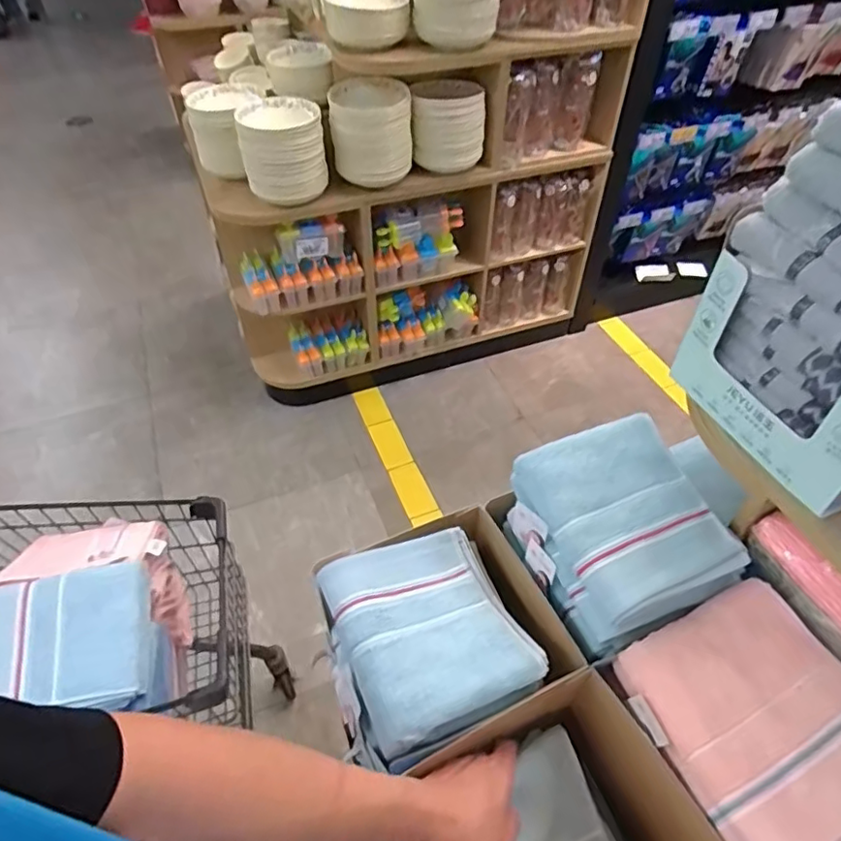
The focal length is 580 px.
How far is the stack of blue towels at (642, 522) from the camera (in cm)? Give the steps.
Opposite edges: (556, 439), (676, 617)
Real size: about 22.1 cm
Apparent size = sqrt((676 - 556)^2 + (617 - 439)^2) = 215 px
Distance = focal length * real size / apparent size = 580 * 22.1 / 215 = 59.6 cm
